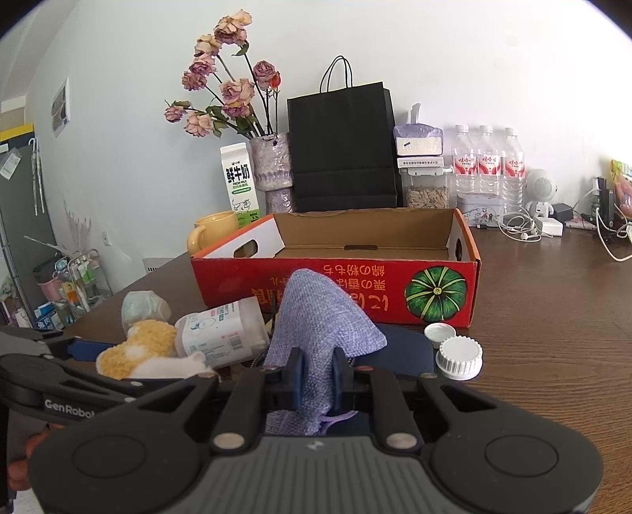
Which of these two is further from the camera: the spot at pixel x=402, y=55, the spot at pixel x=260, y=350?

The spot at pixel x=402, y=55

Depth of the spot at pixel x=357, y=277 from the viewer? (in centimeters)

27.5 cm

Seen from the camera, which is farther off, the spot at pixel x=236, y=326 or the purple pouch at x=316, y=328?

The spot at pixel x=236, y=326

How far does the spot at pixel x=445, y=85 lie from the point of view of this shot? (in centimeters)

54.5 cm

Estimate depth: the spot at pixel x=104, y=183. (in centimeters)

119.5 cm

